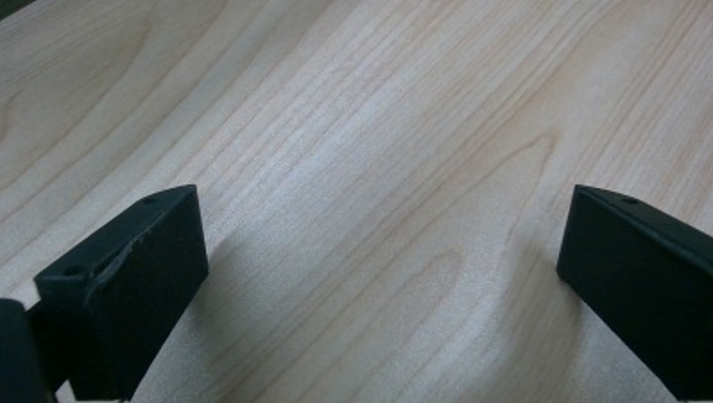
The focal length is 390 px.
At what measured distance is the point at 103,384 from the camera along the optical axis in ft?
0.217

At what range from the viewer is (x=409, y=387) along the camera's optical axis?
0.115 m

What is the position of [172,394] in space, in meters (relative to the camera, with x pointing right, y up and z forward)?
(-0.049, -0.051, 0.102)

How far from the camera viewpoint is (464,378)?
0.117 meters

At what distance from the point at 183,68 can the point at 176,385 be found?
12.2 cm

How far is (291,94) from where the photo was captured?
0.155m

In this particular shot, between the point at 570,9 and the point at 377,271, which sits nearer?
the point at 377,271

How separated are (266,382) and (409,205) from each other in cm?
7.3

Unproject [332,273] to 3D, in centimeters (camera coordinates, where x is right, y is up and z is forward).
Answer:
(-0.8, -2.3, 12.7)

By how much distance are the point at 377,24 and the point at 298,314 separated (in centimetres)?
12.7

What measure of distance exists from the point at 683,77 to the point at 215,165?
0.191 meters

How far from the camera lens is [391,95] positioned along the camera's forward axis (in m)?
0.156

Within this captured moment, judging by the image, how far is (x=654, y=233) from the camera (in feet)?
0.250

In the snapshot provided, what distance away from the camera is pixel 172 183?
0.140 meters

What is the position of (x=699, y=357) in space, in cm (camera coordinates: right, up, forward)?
(6.0, -2.7, 6.9)

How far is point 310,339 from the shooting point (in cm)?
12.0

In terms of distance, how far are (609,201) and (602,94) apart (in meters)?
0.092

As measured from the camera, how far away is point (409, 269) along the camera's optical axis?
128 millimetres

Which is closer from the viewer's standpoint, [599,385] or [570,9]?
[599,385]

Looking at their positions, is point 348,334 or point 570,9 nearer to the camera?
point 348,334

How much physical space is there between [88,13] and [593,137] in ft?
0.724
